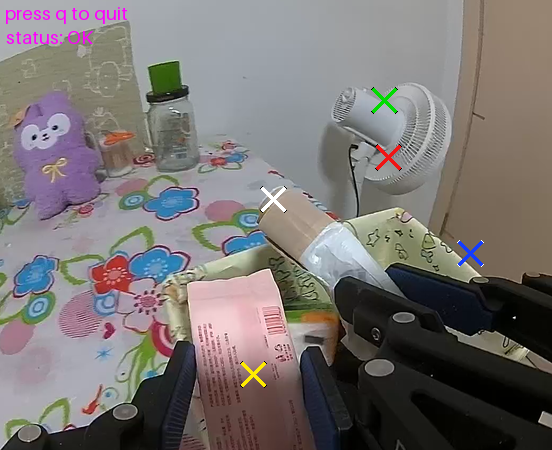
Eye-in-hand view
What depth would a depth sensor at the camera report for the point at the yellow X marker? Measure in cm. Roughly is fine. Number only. 11
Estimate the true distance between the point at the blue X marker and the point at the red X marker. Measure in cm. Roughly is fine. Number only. 72
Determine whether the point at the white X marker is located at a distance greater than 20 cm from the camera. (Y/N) N
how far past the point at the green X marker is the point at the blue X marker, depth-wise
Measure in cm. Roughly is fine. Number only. 40
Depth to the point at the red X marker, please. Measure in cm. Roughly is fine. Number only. 72
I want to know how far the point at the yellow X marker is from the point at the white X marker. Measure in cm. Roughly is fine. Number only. 8
